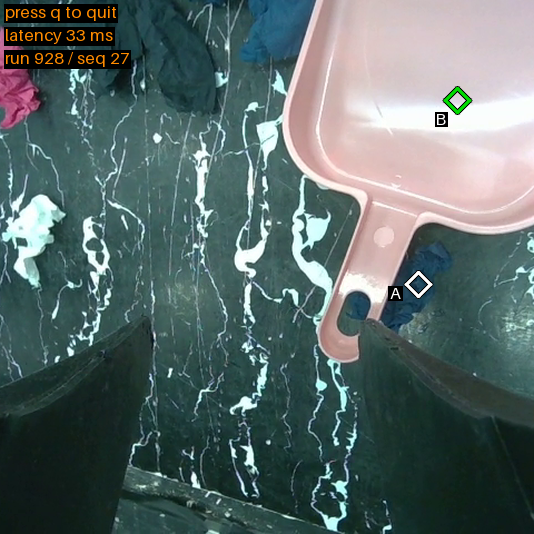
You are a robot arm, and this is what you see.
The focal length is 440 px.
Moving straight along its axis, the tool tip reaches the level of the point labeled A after 0.057 meters.
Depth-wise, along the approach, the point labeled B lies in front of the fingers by 0.122 meters.
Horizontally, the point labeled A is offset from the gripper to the right.
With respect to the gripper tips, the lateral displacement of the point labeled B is 0.100 meters to the right.
